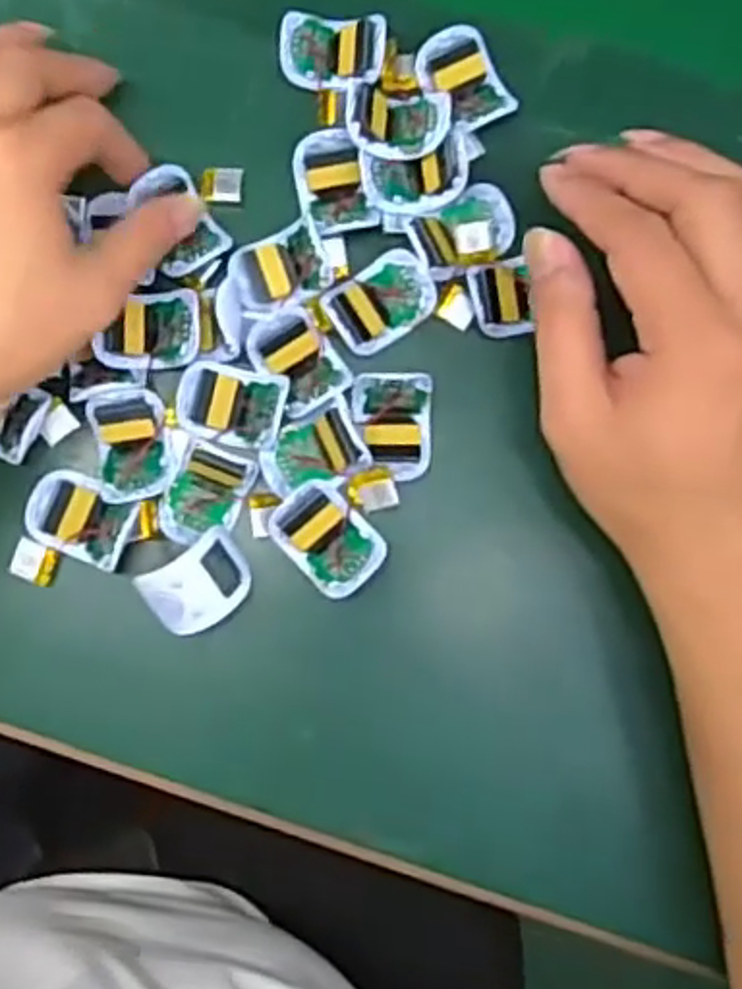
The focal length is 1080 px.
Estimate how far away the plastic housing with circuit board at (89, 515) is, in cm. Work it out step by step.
Opposite edges: (29, 496), (131, 541)
Actual span ≈ 4.3 cm
Span in pixels = √((131 − 29)² + (541 − 496)²) = 111 px
Distance = focal length × actual span / span in pixels = 1080 × 4.3 / 111 = 41.8 cm
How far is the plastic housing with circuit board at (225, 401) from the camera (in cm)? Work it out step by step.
Opposite edges: (175, 395), (283, 417)
Actual span ≈ 4.3 cm
Span in pixels = √((283 − 175)² + (417 − 395)²) = 110 px
Distance = focal length × actual span / span in pixels = 1080 × 4.3 / 110 = 42.2 cm
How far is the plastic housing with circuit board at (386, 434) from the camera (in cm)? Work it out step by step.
Opposite edges: (399, 373), (399, 482)
Actual span ≈ 4.2 cm
Span in pixels = 482 − 373 = 109 px
Distance = focal length × actual span / span in pixels = 1080 × 4.2 / 109 = 41.6 cm
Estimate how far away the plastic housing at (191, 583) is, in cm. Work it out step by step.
Opposite edges: (152, 614), (245, 559)
Actual span ≈ 4.1 cm
Span in pixels = √((245 − 152)² + (614 − 559)²) = 108 px
Distance = focal length × actual span / span in pixels = 1080 × 4.1 / 108 = 41.0 cm
